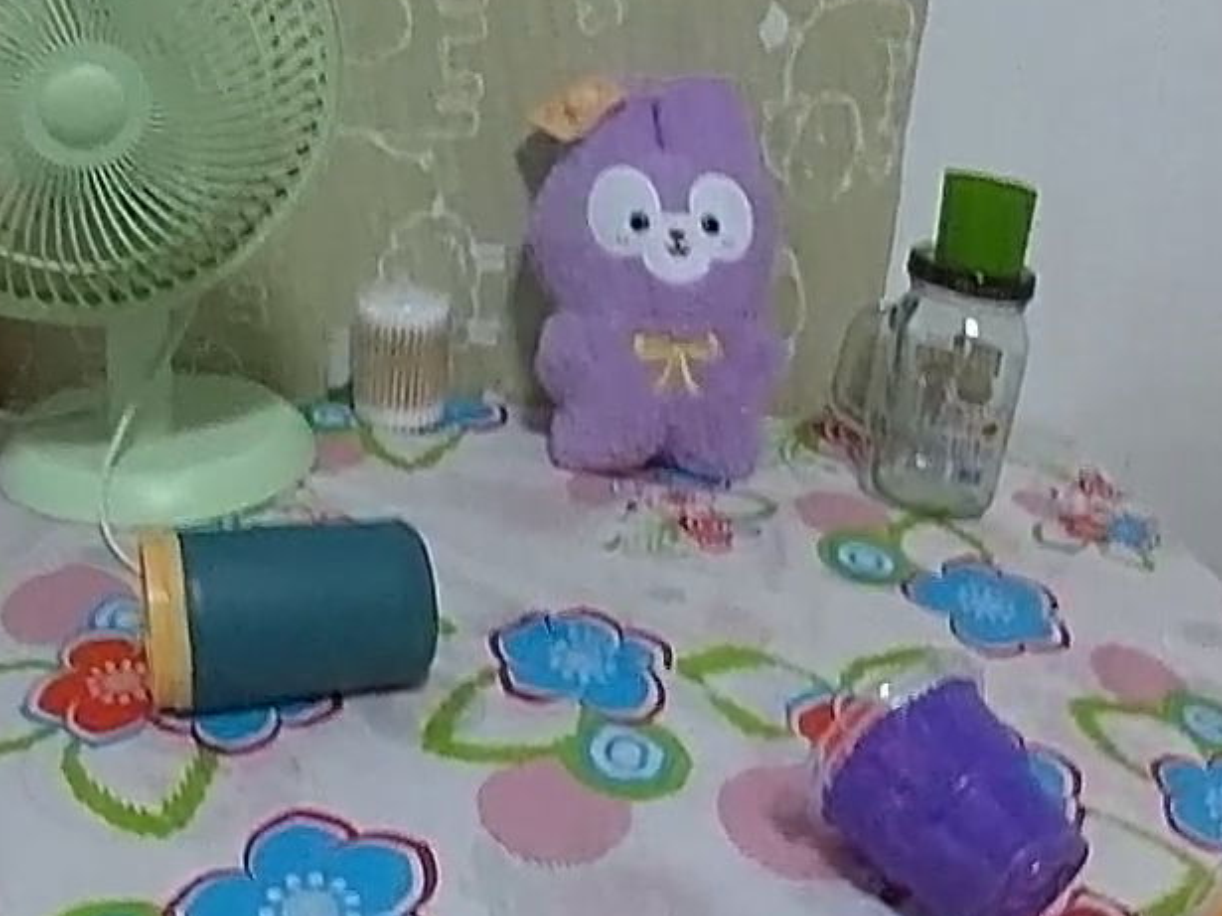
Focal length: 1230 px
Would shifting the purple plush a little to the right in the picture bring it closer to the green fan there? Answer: no
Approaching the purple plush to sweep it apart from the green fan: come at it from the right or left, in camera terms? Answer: left
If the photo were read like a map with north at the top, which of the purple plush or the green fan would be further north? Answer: the green fan
